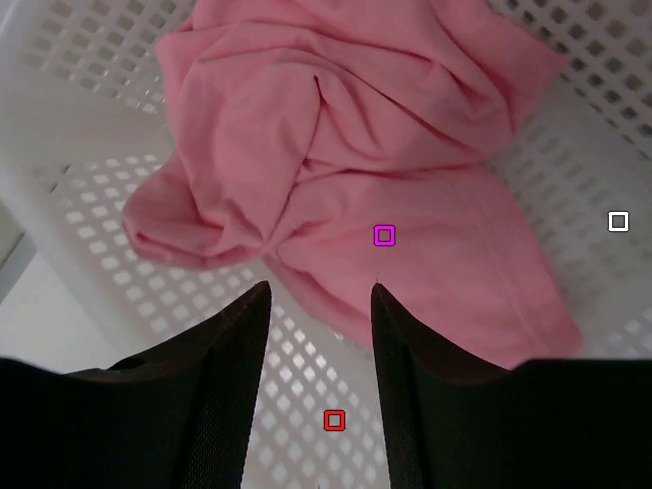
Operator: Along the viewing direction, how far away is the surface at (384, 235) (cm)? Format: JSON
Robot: {"result_cm": 22.3}
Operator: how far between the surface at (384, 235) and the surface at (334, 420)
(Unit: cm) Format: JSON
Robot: {"result_cm": 11.0}
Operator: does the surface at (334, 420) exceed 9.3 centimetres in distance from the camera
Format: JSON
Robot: {"result": true}
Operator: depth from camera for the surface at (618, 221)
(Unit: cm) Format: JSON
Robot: {"result_cm": 20.8}
